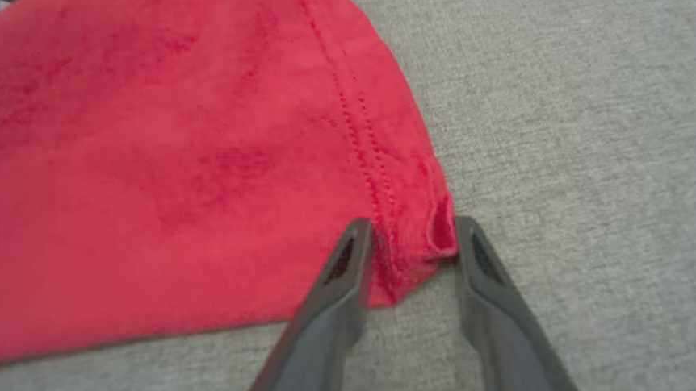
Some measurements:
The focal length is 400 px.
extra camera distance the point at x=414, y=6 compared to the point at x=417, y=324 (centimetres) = 6
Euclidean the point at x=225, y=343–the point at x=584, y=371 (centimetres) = 8
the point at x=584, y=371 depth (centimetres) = 8
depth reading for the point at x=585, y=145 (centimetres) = 11
